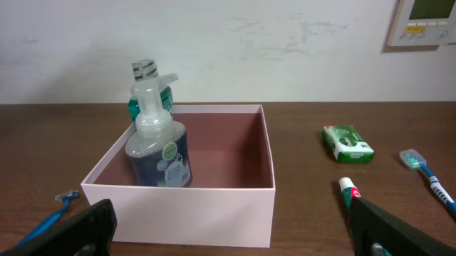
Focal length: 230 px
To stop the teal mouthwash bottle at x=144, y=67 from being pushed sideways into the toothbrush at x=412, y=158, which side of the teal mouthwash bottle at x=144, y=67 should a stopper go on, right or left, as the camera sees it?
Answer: right
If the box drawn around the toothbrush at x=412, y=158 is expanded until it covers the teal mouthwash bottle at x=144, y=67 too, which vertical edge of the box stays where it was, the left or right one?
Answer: right
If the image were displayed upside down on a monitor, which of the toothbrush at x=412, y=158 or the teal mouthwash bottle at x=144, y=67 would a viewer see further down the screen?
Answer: the teal mouthwash bottle
